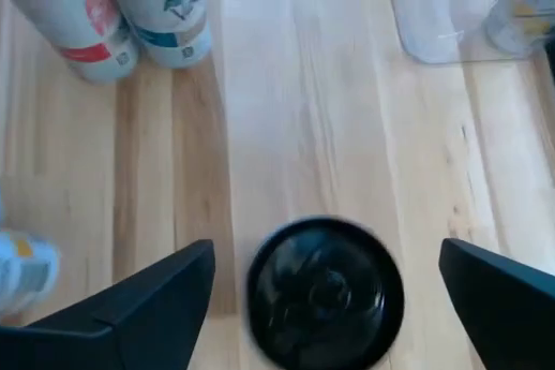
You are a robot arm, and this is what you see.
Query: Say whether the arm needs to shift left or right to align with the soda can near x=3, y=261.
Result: left
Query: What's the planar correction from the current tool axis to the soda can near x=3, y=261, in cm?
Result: left: 17.4, then down: 4.6
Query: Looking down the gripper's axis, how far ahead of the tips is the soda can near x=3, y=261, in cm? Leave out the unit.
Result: 6.9
